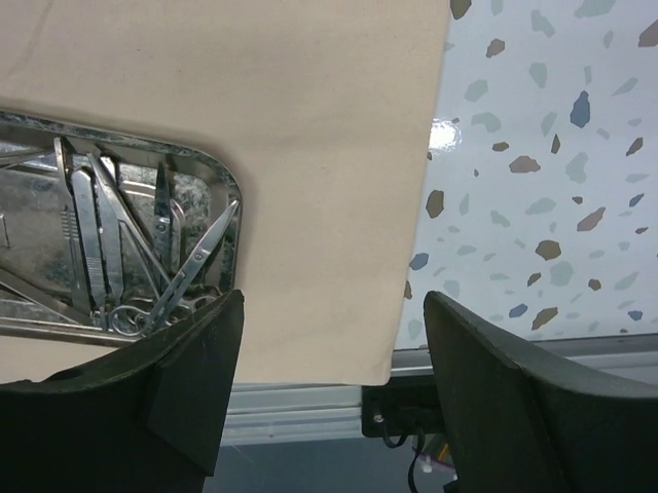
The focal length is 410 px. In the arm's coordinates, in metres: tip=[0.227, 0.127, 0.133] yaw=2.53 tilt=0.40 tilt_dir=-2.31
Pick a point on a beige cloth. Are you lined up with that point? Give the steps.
Beige cloth: pixel (306, 92)
Spot straight below the gripper: (325, 191)
Error right in the image ≈ -0.010 m
Error up in the image ≈ 0.060 m
Image right, in the arm's axes = (cos(yaw), sin(yaw)) = (cos(2.53), sin(2.53)) = (-0.819, 0.574)
Image up, in the arm's axes = (-sin(yaw), cos(yaw)) = (-0.574, -0.819)
Move = error right · image right + error up · image up = -0.010 · (-0.819, 0.574) + 0.060 · (-0.574, -0.819) = (-0.026, -0.055) m
Goal = tip + move = (0.227, 0.127) + (-0.026, -0.055) = (0.201, 0.072) m
Length of the move = √((-0.026)² + (-0.055)²) = 0.061 m
Lined up (within 0.02 m)? 0.061 ≥ 0.02, so no
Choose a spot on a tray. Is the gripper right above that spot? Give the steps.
Tray: pixel (33, 243)
Spot straight below the gripper: (325, 191)
Error right in the image ≈ -0.193 m
Error up in the image ≈ -0.031 m
Image right, in the arm's axes = (cos(yaw), sin(yaw)) = (cos(2.53), sin(2.53)) = (-0.819, 0.574)
Image up, in the arm's axes = (-sin(yaw), cos(yaw)) = (-0.574, -0.819)
Move = error right · image right + error up · image up = -0.193 · (-0.819, 0.574) + (-0.031) · (-0.574, -0.819) = (0.176, -0.085) m
Goal = tip + move = (0.227, 0.127) + (0.176, -0.085) = (0.403, 0.042) m
Length of the move = √(0.176² + (-0.085)²) = 0.195 m
Lined up (within 0.02 m)? 0.195 ≥ 0.02, so no
